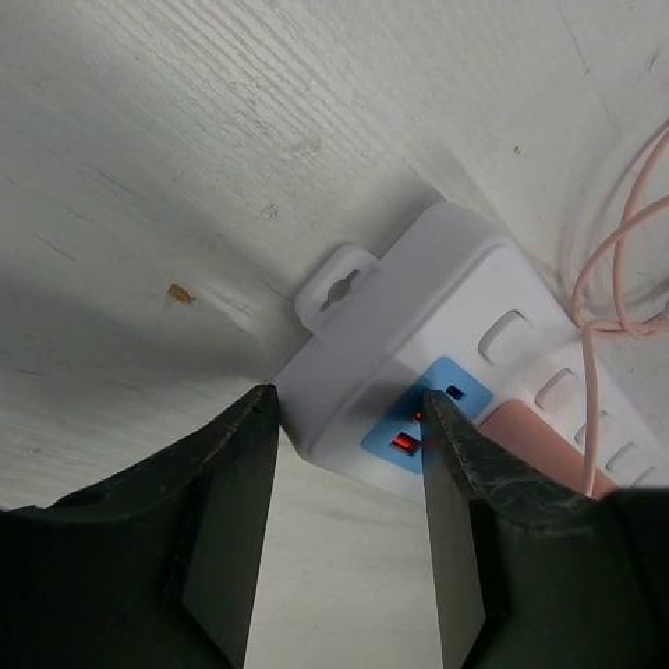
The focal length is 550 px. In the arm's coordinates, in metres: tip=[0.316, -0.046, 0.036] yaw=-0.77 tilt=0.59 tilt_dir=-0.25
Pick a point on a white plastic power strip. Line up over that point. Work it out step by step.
White plastic power strip: pixel (455, 307)
Going straight down, the gripper lands at: (349, 401)
Error right in the image ~ 0.025 m
Error up in the image ~ 0.027 m
Image right, in the arm's axes = (cos(yaw), sin(yaw)) = (cos(-0.77), sin(-0.77)) = (0.718, -0.696)
Image up, in the arm's axes = (-sin(yaw), cos(yaw)) = (0.696, 0.718)
Move = error right * image right + error up * image up = 0.025 * (0.718, -0.696) + 0.027 * (0.696, 0.718) = (0.037, 0.002) m
Goal = tip + move = (0.316, -0.046) + (0.037, 0.002) = (0.353, -0.044) m
Length of the move = sqrt(0.037**2 + 0.002**2) = 0.037 m
Already lined up (within 0.02 m)? 0.037 >= 0.02, so no
